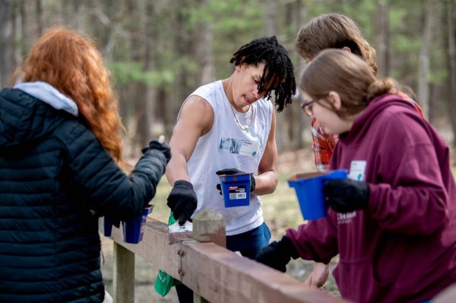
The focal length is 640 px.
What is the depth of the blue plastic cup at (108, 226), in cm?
327.7
